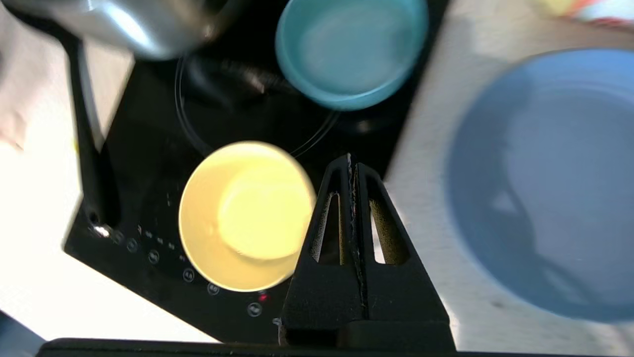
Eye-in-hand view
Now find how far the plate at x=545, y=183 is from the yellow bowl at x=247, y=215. 0.253 metres.
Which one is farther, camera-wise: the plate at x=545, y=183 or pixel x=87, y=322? Pixel x=87, y=322.
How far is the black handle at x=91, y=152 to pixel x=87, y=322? 0.177 metres.
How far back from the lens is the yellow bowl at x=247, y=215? 0.301 metres.
